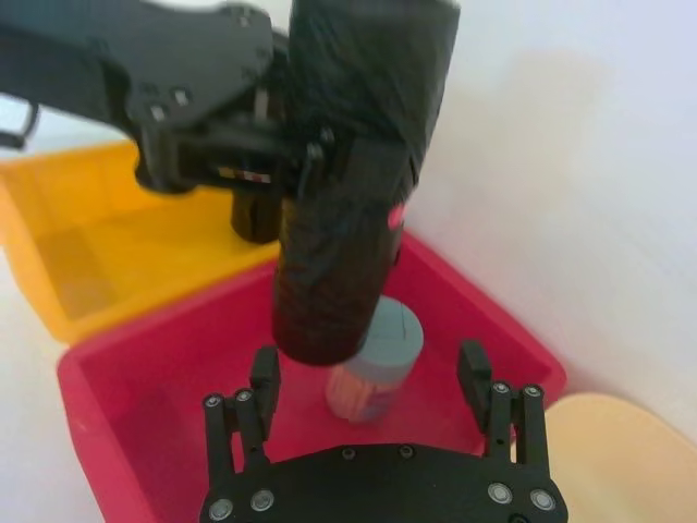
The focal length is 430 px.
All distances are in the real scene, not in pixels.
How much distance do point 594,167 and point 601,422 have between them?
0.484 ft

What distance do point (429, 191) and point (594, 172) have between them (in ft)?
0.42

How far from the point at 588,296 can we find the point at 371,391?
14.3 cm

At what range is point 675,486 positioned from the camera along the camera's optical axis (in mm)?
231

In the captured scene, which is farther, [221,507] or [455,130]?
[455,130]

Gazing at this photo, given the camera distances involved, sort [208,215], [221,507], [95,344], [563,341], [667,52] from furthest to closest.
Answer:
[208,215]
[563,341]
[95,344]
[667,52]
[221,507]

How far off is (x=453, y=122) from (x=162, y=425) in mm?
276

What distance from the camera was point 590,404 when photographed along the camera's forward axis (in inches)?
9.83

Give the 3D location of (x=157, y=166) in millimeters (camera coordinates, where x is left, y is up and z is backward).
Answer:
(53, 26, -117)

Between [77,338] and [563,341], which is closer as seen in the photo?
[77,338]

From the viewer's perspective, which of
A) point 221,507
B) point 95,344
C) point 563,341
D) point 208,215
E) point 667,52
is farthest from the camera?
point 208,215

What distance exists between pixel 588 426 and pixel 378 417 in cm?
12.8

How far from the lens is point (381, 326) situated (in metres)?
0.25

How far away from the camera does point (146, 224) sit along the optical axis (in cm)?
37.9

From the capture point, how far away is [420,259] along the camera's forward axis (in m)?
0.32

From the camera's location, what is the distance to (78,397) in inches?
7.88

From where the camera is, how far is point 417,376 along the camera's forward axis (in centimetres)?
32.3

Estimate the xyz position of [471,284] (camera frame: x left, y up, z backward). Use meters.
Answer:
(-0.086, -0.017, -0.307)

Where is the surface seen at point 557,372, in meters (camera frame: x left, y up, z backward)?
(-0.129, -0.069, -0.266)

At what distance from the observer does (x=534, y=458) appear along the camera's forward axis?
121 millimetres

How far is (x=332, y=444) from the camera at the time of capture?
272 millimetres

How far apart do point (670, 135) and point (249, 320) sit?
25.9 cm

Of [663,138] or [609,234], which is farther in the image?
[609,234]
